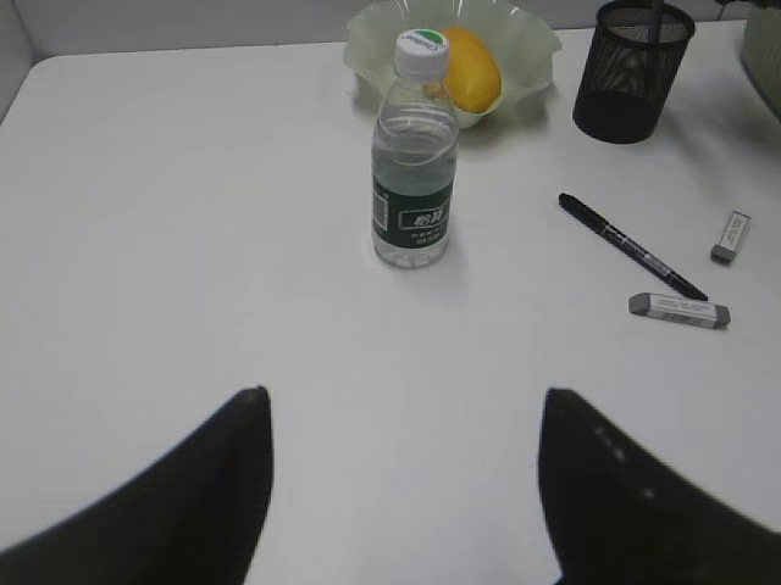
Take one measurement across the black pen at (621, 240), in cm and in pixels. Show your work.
Real size ≈ 13.6 cm
Edge pixels: (560, 196), (703, 300)
Apparent size = √((703 − 560)² + (300 − 196)²) = 177 px
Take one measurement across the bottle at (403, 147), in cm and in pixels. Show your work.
Real size ≈ 5.5 cm
Edge pixels: (372, 146), (456, 150)
Apparent size = √((456 − 372)² + (150 − 146)²) = 84 px
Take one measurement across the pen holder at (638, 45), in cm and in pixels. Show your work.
Real size ≈ 7.3 cm
Edge pixels: (587, 60), (671, 81)
Apparent size = √((671 − 587)² + (81 − 60)²) = 87 px
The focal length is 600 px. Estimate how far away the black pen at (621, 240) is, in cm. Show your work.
Distance from the camera = focal length × real size / apparent size = 600 × 13.6 / 177 = 46.1 cm
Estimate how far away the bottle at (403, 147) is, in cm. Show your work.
Distance from the camera = focal length × real size / apparent size = 600 × 5.5 / 84 = 39.3 cm
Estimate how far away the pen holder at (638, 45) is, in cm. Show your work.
Distance from the camera = focal length × real size / apparent size = 600 × 7.3 / 87 = 50.3 cm
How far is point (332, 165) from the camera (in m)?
0.54
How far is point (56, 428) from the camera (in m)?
0.37
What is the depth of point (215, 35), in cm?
65.5
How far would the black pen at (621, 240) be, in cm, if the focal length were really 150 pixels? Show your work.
Distance from the camera = focal length × real size / apparent size = 150 × 13.6 / 177 = 11.5 cm
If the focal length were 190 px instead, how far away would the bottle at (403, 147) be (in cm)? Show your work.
Distance from the camera = focal length × real size / apparent size = 190 × 5.5 / 84 = 12.4 cm
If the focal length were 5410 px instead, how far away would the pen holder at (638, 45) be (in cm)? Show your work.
Distance from the camera = focal length × real size / apparent size = 5410 × 7.3 / 87 = 453.9 cm
